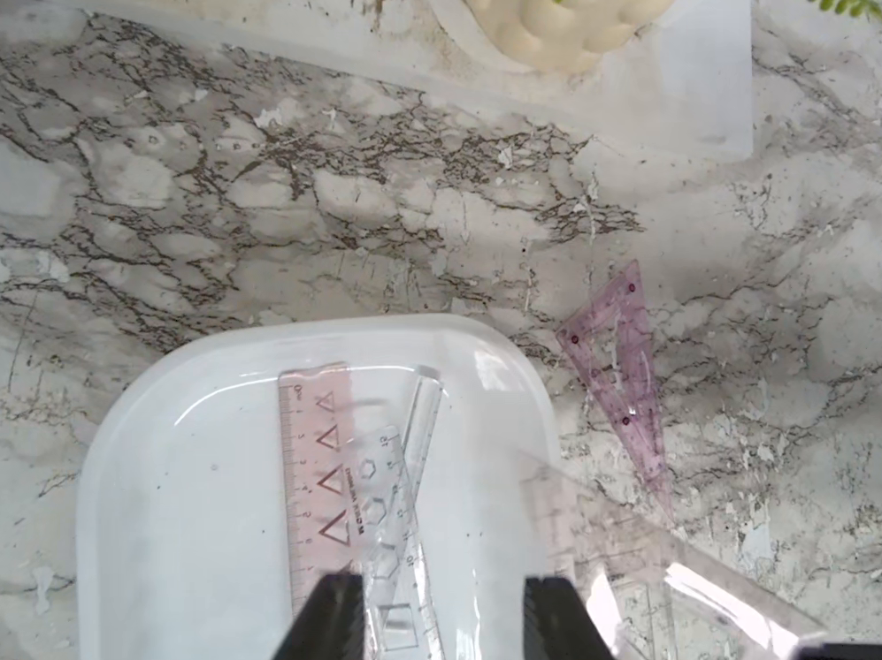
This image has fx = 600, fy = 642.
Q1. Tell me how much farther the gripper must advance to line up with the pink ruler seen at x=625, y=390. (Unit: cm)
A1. 20

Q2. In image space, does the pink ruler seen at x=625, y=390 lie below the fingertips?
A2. no

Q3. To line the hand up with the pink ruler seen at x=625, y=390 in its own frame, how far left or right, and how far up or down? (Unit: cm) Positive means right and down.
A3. +10, +11

